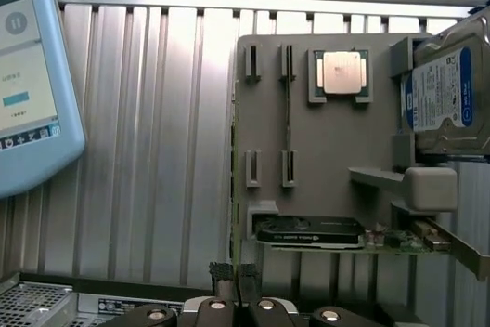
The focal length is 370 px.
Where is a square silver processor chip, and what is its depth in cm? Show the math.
Pixel: (341, 73)
Endpoints: (316, 72), (366, 72)
Size in pixels = 366 - 316 = 50 px
Physical size ≈ 4.9 cm
Depth = focal length · physical size / size in pixels = 370 · 4.9 / 50 = 36.3 cm
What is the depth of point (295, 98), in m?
0.384
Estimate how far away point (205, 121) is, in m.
0.397
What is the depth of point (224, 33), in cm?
40.1
